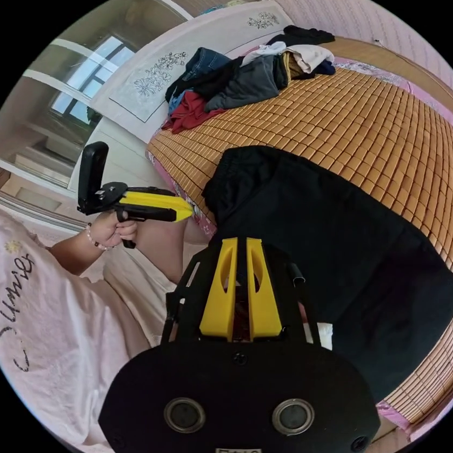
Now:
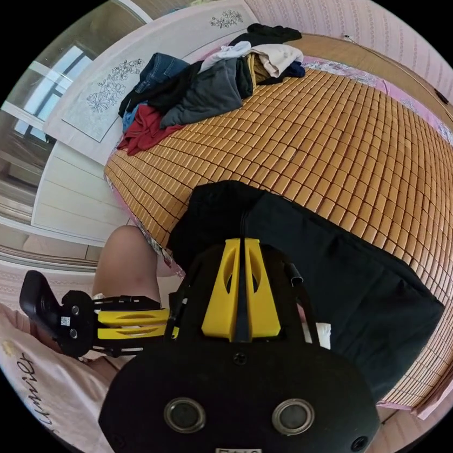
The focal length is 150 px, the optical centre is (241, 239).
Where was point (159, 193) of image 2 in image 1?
[199, 161]
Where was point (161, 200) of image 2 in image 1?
[201, 166]
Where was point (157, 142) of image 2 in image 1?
[200, 122]
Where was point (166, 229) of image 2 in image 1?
[201, 188]
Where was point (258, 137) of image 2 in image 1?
[290, 119]
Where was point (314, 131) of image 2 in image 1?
[340, 116]
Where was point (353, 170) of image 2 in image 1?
[373, 148]
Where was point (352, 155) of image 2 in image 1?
[373, 137]
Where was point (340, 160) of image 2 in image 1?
[362, 139]
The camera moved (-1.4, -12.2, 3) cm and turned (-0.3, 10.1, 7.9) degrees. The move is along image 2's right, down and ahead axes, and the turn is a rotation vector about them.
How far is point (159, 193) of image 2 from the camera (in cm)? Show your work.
Match in image 1: (199, 161)
Lens distortion: too large to triangulate
Estimated depth: about 47.5 cm
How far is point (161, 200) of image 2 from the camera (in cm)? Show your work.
Match in image 1: (201, 166)
Lens distortion: too large to triangulate
Estimated depth: about 46.3 cm
